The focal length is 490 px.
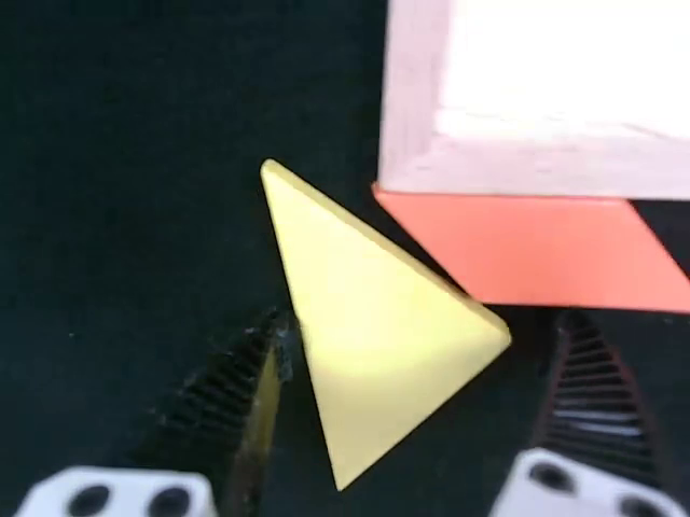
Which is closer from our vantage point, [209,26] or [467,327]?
[209,26]

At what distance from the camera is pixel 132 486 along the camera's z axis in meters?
0.07

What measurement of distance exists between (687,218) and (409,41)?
0.07 m

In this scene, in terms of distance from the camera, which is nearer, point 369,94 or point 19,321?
point 369,94

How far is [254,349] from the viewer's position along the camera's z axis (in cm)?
10.7

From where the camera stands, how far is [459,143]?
0.10 m

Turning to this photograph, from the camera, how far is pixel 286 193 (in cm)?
10.4

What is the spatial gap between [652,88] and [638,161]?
14 mm

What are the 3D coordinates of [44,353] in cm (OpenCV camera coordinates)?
(-7.8, 2.7, 13.1)

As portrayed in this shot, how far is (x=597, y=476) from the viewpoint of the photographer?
0.07 m

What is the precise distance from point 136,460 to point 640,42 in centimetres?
11.5

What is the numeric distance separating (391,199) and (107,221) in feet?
0.21

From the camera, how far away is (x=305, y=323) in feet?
0.38

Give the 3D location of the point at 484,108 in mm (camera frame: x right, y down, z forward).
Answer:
(29, -28, 97)

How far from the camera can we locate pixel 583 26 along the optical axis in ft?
0.30

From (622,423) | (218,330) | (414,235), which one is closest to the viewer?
(622,423)

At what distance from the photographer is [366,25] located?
0.09 m

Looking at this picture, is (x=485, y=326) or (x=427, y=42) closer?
(x=427, y=42)

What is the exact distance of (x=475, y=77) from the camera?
94 mm

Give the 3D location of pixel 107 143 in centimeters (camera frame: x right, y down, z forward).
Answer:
(-4.9, -2.3, 10.3)

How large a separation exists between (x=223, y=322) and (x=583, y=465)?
0.08m

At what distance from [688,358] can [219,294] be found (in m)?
0.12

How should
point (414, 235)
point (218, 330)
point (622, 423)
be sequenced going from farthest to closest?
point (218, 330), point (414, 235), point (622, 423)
